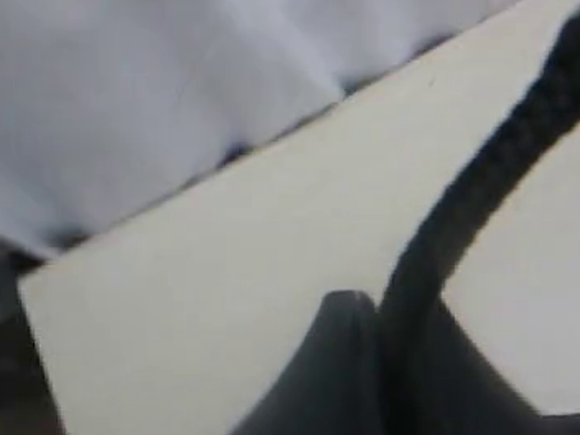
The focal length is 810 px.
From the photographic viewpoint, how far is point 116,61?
452mm

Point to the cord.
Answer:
(511,144)

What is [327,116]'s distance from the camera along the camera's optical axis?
0.595 metres

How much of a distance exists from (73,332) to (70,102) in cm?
19.0

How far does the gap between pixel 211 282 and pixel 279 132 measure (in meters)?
0.119

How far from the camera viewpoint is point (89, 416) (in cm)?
56.1

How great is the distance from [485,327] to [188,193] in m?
0.237

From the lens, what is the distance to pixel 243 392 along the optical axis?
1.751ft

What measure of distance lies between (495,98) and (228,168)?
0.658 ft

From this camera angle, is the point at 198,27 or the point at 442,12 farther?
the point at 442,12

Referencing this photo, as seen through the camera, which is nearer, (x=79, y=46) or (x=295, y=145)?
(x=79, y=46)

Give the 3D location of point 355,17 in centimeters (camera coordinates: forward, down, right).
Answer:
(52.8, -13.2, 4.3)

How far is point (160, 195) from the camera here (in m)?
0.604

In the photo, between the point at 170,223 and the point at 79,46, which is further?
the point at 170,223

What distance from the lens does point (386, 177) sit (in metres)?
0.562

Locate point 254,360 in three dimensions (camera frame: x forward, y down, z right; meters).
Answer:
(0.540, 0.092, -0.022)

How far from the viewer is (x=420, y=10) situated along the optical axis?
1.815ft

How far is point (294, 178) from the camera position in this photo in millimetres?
583
